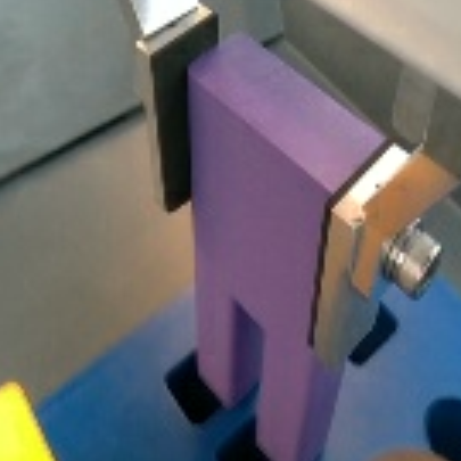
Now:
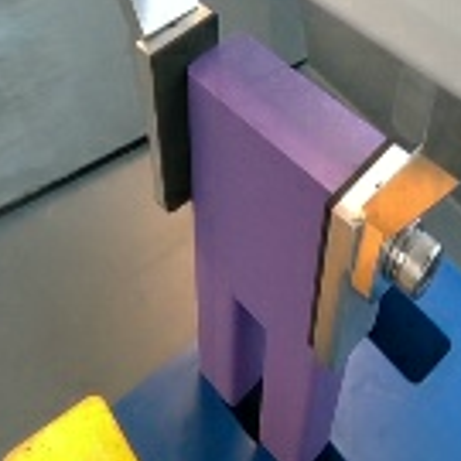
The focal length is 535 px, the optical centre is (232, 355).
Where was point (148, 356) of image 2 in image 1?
[109, 339]
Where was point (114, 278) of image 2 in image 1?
[80, 261]
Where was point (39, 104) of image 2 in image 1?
[7, 88]
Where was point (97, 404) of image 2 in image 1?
[13, 391]
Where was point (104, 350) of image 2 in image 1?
[66, 332]
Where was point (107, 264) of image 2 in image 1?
[74, 247]
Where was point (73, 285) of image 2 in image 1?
[39, 268]
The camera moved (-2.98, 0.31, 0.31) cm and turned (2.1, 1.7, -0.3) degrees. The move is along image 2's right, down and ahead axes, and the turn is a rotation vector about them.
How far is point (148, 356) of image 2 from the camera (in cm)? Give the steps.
Same point in image 1: (109, 339)
Lens distortion: small
Without the rotation = (109, 339) rotated by (-2.1, -1.7, 0.3) degrees = (92, 358)
Disparity in x = 92 - 148 = -56 px
Pixels from centre = 92 - 232 = -140 px
Depth = (focal length * move right - pixels from centre * move ahead) / disparity = (535 * (-2.98) - (-140) * 0.31) / (-56) = (-1594.3 - (-43.4)) / (-56) = -1550.9 / (-56) = 27.7 cm
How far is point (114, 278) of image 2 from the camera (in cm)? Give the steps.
Same point in image 1: (80, 261)
Lens distortion: small, but non-square pixels can throw off triangulation
Depth ~ 30.0 cm
